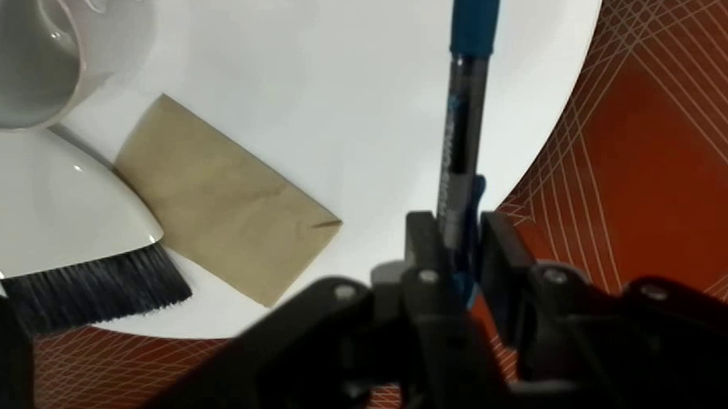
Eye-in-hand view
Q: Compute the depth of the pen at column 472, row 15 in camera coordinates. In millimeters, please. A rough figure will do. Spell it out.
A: one hundred forty-eight millimetres
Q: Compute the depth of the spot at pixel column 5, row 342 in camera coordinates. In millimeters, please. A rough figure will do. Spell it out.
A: one thousand five hundred ninety-one millimetres
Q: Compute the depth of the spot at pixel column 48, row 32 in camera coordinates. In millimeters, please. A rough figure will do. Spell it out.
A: three hundred eighty-two millimetres
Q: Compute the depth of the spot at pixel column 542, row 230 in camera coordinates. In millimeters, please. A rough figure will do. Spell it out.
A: eight hundred five millimetres
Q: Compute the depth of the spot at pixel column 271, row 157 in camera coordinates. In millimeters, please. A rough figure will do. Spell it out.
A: four hundred thirty-nine millimetres
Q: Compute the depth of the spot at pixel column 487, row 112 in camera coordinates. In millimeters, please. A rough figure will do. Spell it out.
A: four hundred thirty-two millimetres
